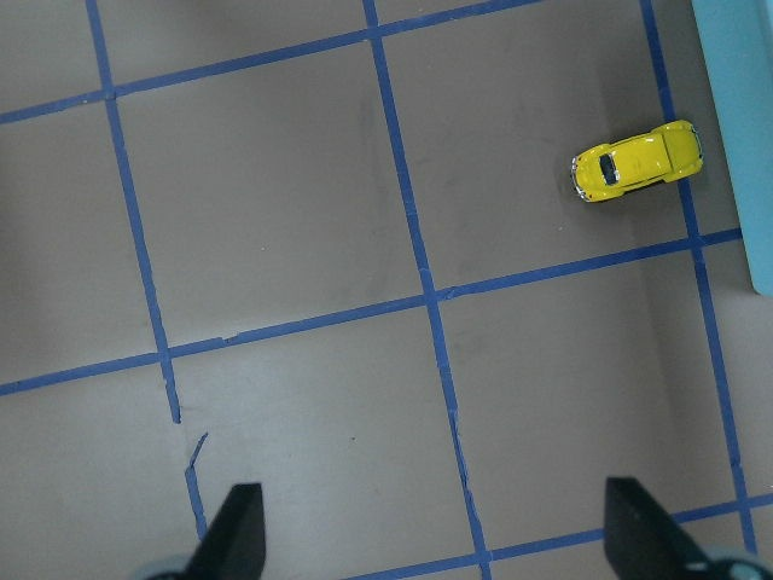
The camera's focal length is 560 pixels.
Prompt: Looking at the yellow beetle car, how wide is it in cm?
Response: 4.1cm

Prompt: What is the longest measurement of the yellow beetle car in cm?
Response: 10.9cm

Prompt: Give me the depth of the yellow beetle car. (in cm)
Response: 45.7cm

